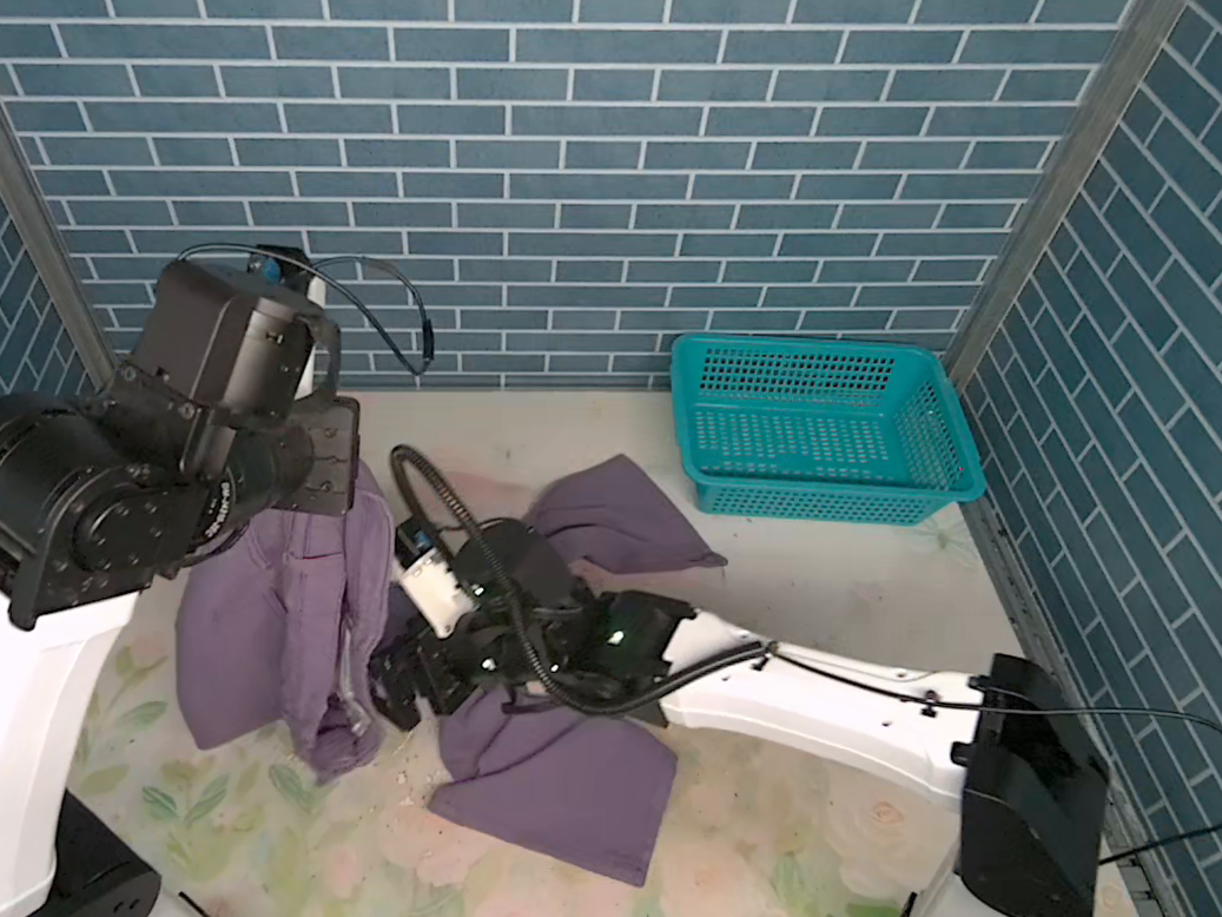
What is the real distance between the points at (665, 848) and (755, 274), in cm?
69.9
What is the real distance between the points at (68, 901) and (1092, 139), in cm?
117.0
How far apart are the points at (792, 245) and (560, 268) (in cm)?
29.1
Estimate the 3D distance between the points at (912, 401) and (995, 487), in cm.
16.4
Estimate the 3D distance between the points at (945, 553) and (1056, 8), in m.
0.60
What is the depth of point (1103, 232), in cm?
95.3
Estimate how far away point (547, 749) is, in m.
0.86
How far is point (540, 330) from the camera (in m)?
1.19
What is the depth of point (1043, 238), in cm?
104.9
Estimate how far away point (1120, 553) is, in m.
0.93
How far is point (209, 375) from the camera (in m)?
0.36
